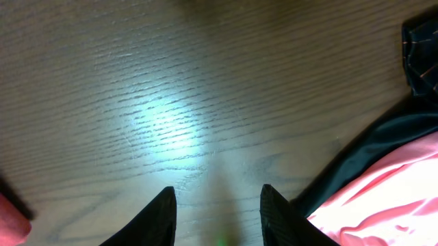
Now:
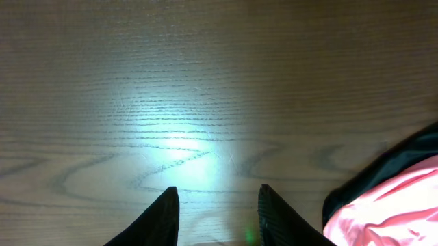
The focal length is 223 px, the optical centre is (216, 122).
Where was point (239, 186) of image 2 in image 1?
hidden
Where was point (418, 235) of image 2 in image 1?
[407, 229]
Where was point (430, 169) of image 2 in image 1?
[401, 163]
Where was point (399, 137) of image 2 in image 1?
[354, 129]
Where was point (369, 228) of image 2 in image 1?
[345, 232]
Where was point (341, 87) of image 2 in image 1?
[255, 87]
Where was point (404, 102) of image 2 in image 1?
[347, 88]
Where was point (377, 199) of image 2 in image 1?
[346, 202]
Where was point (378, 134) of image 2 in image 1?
[326, 132]
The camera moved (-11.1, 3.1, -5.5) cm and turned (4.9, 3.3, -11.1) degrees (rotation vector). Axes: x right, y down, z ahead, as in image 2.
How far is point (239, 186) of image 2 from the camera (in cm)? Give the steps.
In image 1: hidden, so can't triangulate
Depth by eye ≈ 28.8 cm
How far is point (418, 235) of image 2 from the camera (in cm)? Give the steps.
In image 1: (407, 229)
Lens distortion: small
With the camera's turn undone = (407, 229) rotated by (-4.9, -3.3, 11.1) degrees = (369, 283)
Shift in x = 369 − 418 = -49 px
Pixels from centre = 369 − 216 = 153 px
Depth = (focal length × move right − pixels from centre × move ahead) ÷ shift = (223 × (-11.1) − 153 × (-5.5)) ÷ (-49) = (-2475.3 − (-841.5)) ÷ (-49) = -1633.8 ÷ (-49) = 33.3 cm
